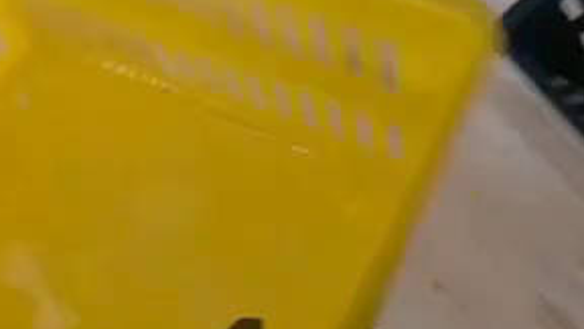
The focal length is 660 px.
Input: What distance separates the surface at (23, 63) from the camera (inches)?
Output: Roughly 8.3 inches.
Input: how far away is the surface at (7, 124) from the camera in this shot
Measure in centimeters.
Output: Roughly 20.4 centimeters.
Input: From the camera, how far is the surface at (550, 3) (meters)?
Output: Roughly 0.190 meters.
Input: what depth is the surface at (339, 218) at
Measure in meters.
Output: Roughly 0.176 meters.
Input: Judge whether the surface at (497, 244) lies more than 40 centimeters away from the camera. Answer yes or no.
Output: No.
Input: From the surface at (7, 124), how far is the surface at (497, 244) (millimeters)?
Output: Roughly 170 millimeters.
